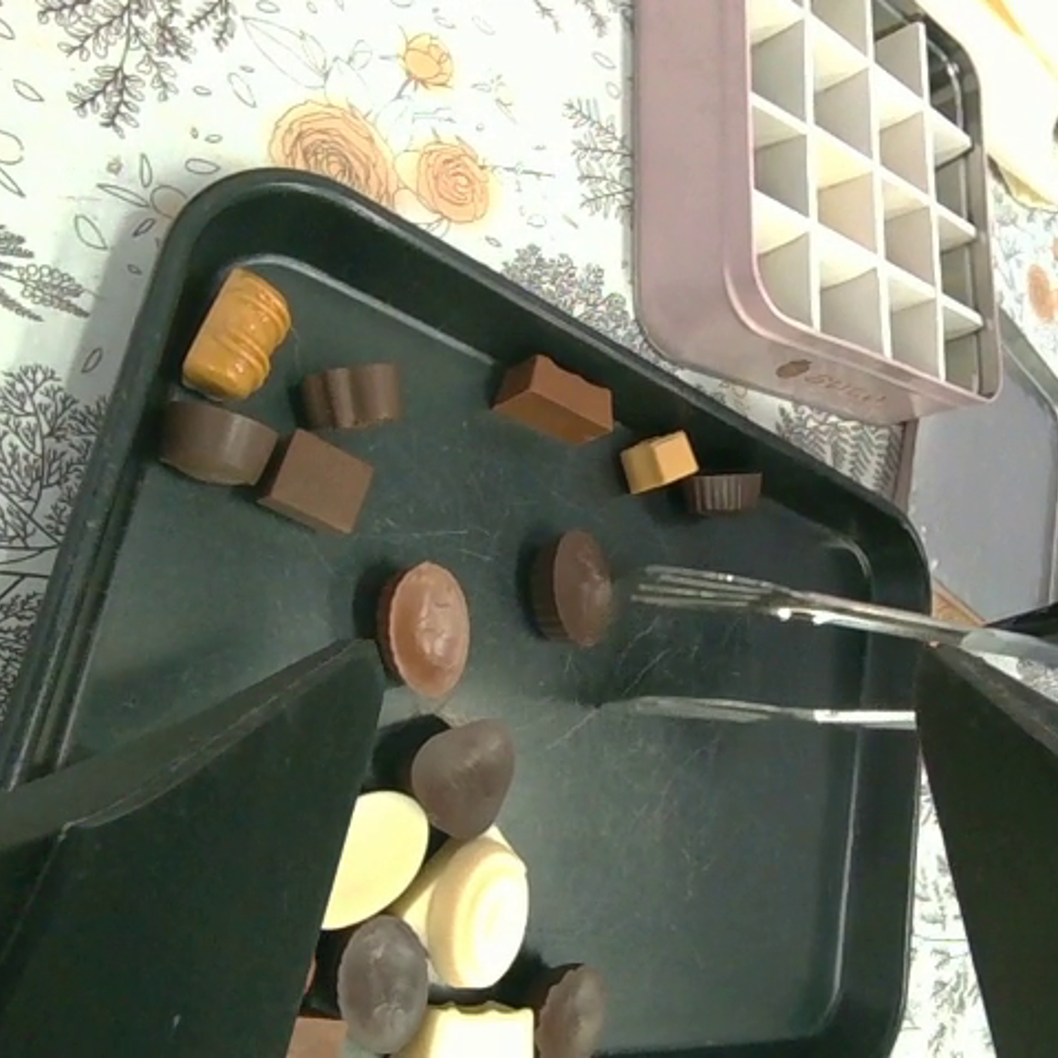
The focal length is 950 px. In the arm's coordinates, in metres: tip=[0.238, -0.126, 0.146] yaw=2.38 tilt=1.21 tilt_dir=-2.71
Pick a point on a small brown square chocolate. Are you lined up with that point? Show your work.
Small brown square chocolate: at (316, 490)
Going straight down, the gripper lands at: (285, 680)
Offset right in the image ≈ -0.003 m
Offset up in the image ≈ 0.048 m
Image right, in the arm's axes = (cos(yaw), sin(yaw)) = (cos(2.38), sin(2.38)) = (-0.724, 0.690)
Image up, in the arm's axes = (-sin(yaw), cos(yaw)) = (-0.690, -0.724)
Move = offset right × image right + offset up × image up = -0.003 × (-0.724, 0.690) + 0.048 × (-0.690, -0.724) = (-0.031, -0.037) m
Goal = tip + move = (0.238, -0.126) + (-0.031, -0.037) = (0.207, -0.163) m
Length of the move = √((-0.031)² + (-0.037)²) = 0.048 m
Lined up (within 0.02 m)? 0.048 ≥ 0.02, so no
